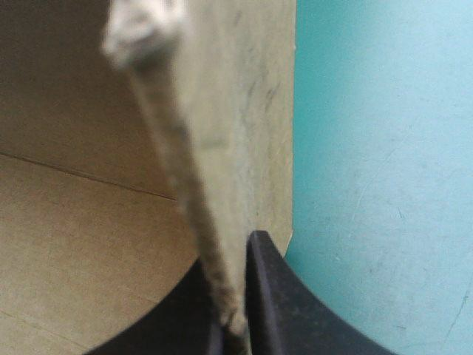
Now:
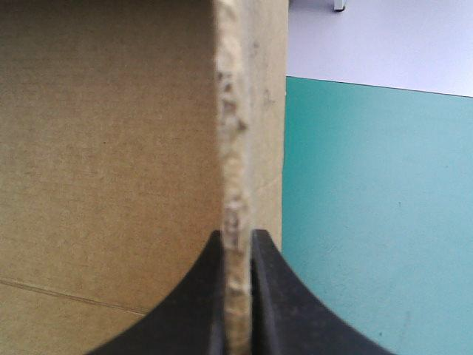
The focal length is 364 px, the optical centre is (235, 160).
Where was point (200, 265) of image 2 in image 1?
on the gripper
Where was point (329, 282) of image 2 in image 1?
[402, 198]
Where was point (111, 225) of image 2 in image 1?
out of view
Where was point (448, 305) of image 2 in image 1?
out of view
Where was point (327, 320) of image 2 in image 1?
on the gripper
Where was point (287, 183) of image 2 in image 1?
[304, 49]
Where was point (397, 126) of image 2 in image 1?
out of view
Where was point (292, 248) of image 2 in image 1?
[320, 148]
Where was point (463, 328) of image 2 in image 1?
out of view
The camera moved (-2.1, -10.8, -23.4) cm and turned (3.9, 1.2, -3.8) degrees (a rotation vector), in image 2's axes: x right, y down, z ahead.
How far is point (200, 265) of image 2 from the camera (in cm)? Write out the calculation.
Same point in image 1: it moves with the camera, so can't triangulate
Depth by eye ≈ 9.3 cm
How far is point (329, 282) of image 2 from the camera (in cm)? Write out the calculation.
Same point in image 1: (402, 198)
Lens distortion: small
Corrected for the turn = (402, 198) rotated by (-3.9, -1.2, 3.8) degrees = (391, 234)
Shift in x = 391 - 329 = 62 px
Pixels from centre = 391 - 235 = 156 px
Depth = (focal length * move right - pixels from centre * move ahead) / shift = (364 * (-2.1) - 156 * (-23.4)) / 62 = (-764.4 - (-3650.4)) / 62 = 2886 / 62 = 46.5 cm
